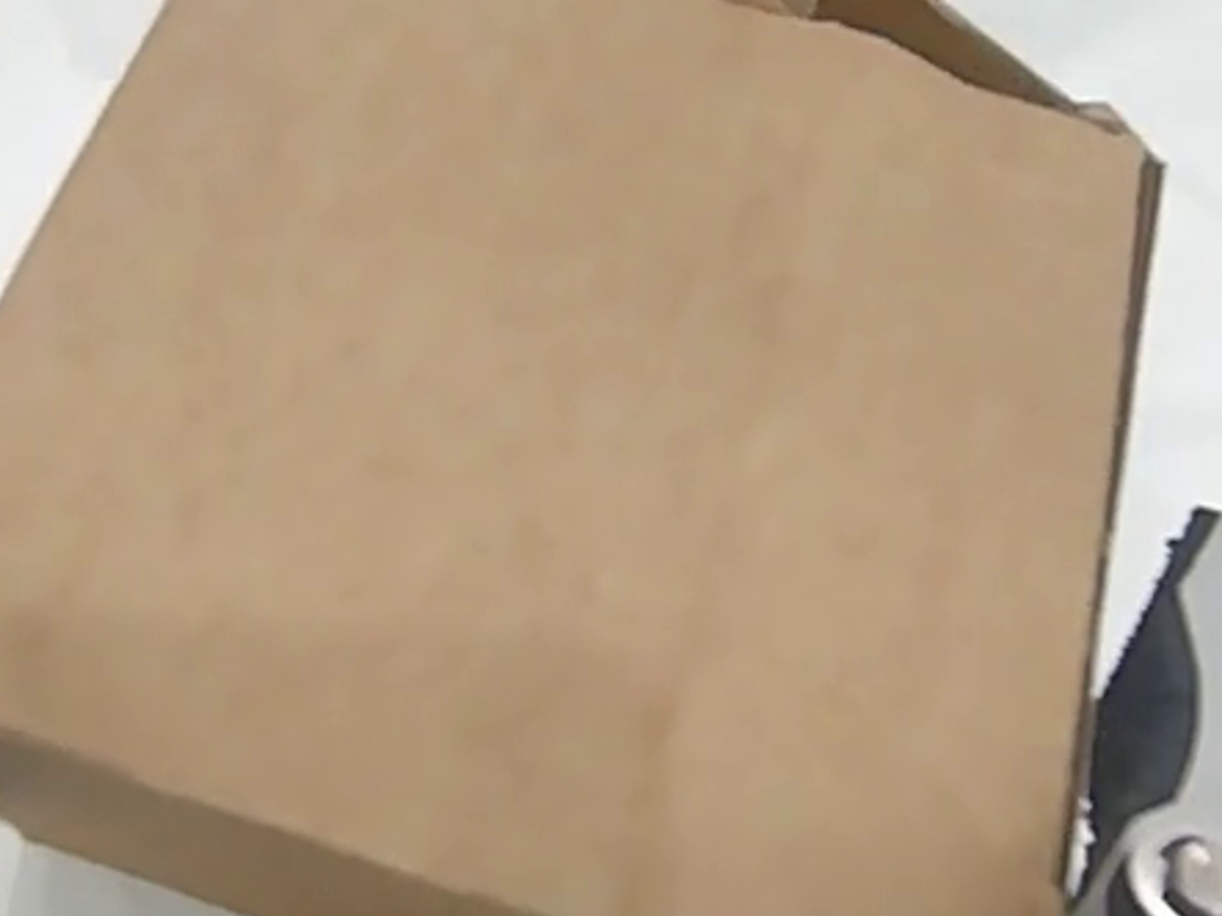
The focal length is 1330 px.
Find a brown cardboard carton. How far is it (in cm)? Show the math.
Position in the image: (503, 498)
Endpoints: (64, 186), (1094, 612)
Apparent span = sqrt((1094 - 64)**2 + (612 - 186)**2) = 1115 px
Physical span ~ 8.0 cm
Distance from the camera = focal length * physical span / apparent span = 1330 * 8.0 / 1115 = 9.5 cm
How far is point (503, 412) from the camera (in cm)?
9.1
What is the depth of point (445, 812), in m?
0.080
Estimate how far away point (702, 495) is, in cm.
9.1
